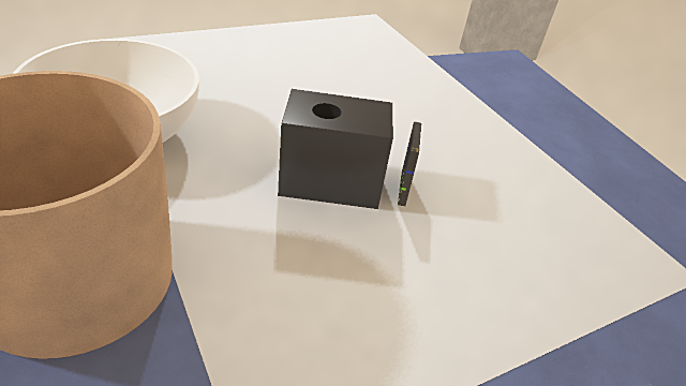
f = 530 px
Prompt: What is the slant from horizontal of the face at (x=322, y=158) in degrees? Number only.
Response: 90

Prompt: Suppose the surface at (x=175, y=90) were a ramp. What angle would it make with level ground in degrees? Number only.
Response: 54

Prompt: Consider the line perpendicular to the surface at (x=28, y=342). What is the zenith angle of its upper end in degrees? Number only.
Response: 87

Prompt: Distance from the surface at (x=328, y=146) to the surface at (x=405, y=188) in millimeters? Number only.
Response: 73

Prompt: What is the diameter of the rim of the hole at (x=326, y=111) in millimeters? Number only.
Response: 22

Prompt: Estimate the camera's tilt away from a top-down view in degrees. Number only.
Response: 50

